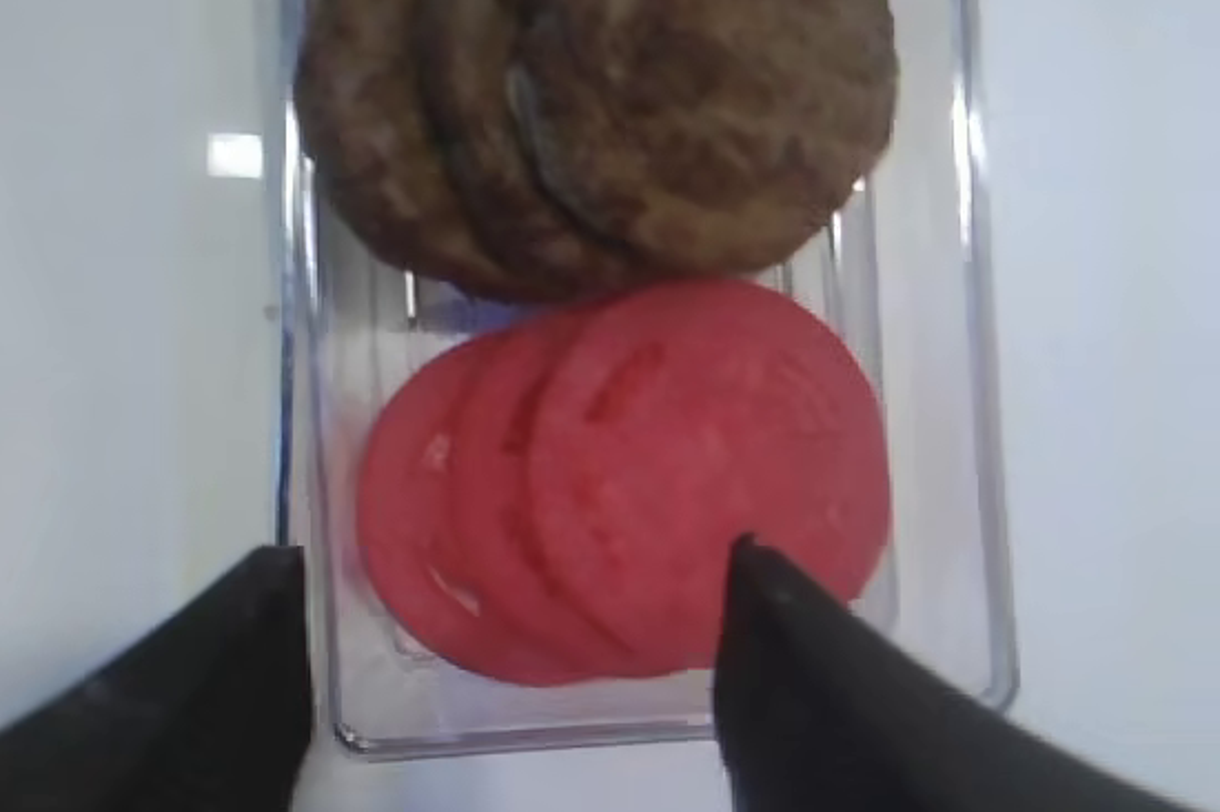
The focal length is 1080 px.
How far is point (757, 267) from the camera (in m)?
0.227
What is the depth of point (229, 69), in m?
0.261
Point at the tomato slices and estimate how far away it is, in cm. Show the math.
Location: (631, 475)
Endpoints: (353, 539), (883, 440)
Size in pixels = √((883 − 353)² + (539 − 440)²) = 539 px
True size ≈ 11.8 cm
Depth = focal length × true size / size in pixels = 1080 × 11.8 / 539 = 23.6 cm
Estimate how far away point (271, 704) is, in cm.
10.5
